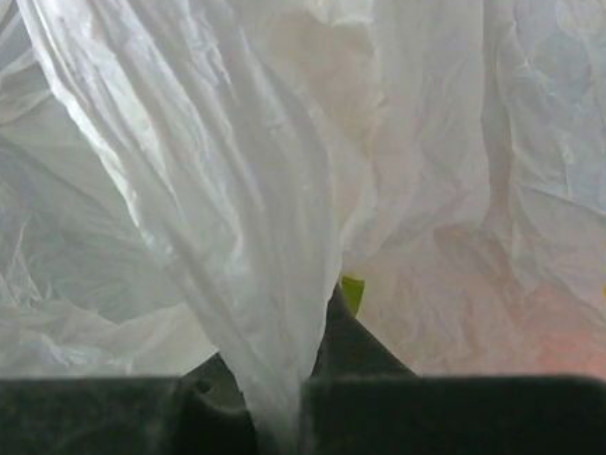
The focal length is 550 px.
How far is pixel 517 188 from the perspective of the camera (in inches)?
7.74

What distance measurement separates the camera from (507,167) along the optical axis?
19.7 cm

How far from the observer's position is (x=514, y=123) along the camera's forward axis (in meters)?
0.20

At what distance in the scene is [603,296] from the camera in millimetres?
187

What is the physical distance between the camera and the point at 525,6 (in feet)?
0.63

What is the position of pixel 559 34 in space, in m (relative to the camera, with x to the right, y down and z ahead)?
(0.092, -0.070, 0.190)

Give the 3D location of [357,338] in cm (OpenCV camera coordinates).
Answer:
(1.0, 1.9, 9.6)

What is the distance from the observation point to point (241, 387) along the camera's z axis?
7.6cm

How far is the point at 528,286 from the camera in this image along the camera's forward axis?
0.640ft

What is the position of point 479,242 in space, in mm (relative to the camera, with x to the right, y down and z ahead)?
(65, 6, 198)

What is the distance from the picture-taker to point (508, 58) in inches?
7.69

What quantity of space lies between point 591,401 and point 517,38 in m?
0.19

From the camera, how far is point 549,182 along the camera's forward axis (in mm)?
193

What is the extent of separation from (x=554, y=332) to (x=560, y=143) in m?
0.07
